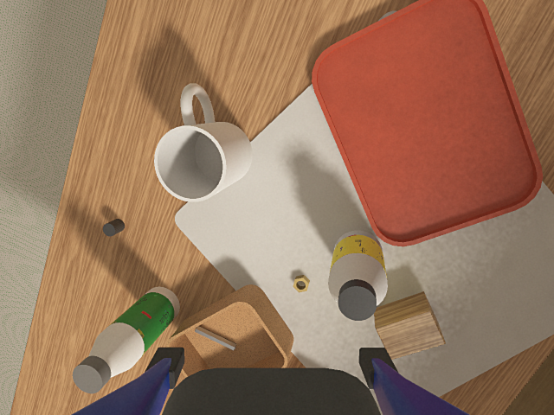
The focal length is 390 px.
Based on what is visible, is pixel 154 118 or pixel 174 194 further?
pixel 154 118

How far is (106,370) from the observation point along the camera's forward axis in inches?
14.01

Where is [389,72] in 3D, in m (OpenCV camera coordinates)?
(0.104, -0.125, 0.363)

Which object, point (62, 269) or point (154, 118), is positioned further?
point (62, 269)

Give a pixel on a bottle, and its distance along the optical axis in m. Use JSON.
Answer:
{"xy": [357, 275], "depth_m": 0.323}

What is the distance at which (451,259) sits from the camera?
0.40 metres

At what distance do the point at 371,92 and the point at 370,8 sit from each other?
0.246 ft

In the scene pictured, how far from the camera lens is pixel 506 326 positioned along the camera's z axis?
15.86 inches

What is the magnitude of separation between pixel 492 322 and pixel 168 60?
0.43m

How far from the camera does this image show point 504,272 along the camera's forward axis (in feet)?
1.28

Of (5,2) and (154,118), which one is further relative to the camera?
(5,2)

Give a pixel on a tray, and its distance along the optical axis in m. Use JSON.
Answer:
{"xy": [428, 121], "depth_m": 0.367}

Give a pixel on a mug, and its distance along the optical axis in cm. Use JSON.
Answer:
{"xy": [197, 156], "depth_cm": 42.1}

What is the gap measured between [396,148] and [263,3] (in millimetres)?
189

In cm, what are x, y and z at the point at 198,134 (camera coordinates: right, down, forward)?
(-8.2, -7.6, 40.9)

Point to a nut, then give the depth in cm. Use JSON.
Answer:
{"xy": [299, 287], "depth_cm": 43.5}

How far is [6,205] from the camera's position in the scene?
138.8cm

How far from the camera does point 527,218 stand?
37.3 centimetres

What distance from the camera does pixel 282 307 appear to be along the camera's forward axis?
1.475ft

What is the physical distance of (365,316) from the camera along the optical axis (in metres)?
0.31

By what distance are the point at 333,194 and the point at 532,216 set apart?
0.616 feet

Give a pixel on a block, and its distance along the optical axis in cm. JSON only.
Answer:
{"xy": [408, 326], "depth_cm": 38.1}
